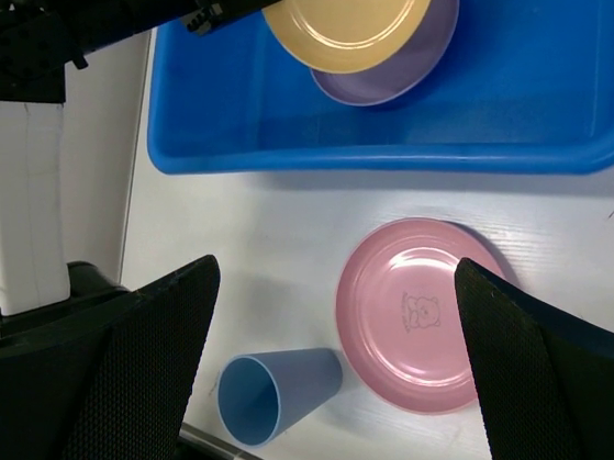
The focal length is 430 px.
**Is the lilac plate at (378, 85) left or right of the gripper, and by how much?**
Right 0.033 meters

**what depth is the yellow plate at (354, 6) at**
Roughly 0.423 meters

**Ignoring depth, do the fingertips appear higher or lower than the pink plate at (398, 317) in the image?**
Higher

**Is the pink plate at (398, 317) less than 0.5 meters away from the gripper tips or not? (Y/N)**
Y

